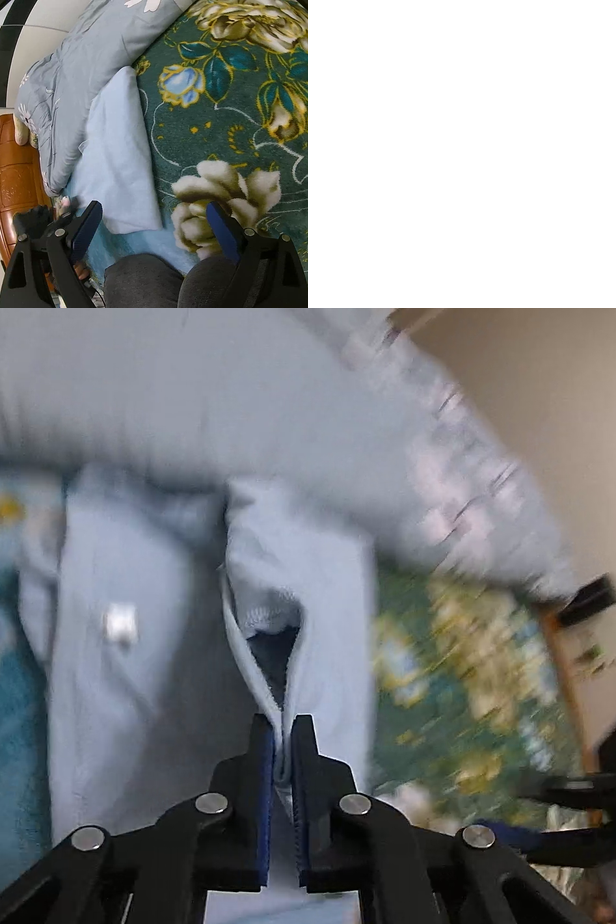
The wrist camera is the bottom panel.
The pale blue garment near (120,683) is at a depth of 17.9 centimetres.
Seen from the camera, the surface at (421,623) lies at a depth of 44.0 centimetres.
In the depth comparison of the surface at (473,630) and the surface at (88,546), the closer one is the surface at (88,546).
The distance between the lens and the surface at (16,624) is 17.1 centimetres.
